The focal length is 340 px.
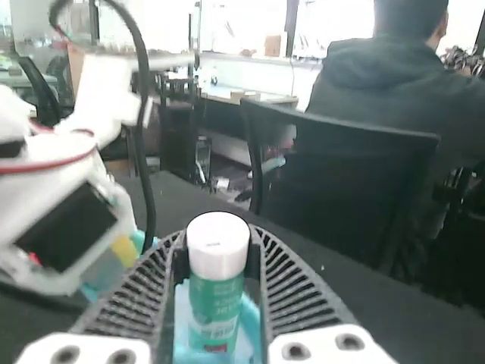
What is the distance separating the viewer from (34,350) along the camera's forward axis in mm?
69

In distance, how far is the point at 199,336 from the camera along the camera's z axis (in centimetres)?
13.3

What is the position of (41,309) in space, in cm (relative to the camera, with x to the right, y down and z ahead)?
(-20.7, 14.0, 36.3)

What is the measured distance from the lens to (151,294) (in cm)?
9.1

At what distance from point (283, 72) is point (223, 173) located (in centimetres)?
86.9

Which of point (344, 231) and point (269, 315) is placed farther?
point (344, 231)

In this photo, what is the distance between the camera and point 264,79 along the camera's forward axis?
259.8 centimetres

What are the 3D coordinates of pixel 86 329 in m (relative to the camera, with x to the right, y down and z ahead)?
(-0.035, 0.035, 0.079)

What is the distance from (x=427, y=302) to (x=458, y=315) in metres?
0.033

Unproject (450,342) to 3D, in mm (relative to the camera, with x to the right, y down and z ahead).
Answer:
(218, 170, 352)

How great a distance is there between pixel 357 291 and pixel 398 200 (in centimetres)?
30.0

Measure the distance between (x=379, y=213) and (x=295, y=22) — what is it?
2165 mm

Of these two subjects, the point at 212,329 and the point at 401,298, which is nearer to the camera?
the point at 212,329

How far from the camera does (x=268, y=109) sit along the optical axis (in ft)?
2.419

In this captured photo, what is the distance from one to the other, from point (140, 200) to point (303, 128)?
0.344 metres

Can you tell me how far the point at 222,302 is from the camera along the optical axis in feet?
0.406

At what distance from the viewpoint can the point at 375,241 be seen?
2.326 ft

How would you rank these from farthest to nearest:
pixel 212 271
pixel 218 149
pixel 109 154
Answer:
pixel 218 149, pixel 109 154, pixel 212 271

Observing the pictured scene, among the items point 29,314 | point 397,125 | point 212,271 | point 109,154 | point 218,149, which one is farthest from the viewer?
point 218,149

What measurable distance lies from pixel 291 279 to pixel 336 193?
0.633 metres

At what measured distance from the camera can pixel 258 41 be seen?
266.6 cm

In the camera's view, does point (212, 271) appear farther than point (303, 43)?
No

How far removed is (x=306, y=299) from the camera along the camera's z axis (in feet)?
0.298
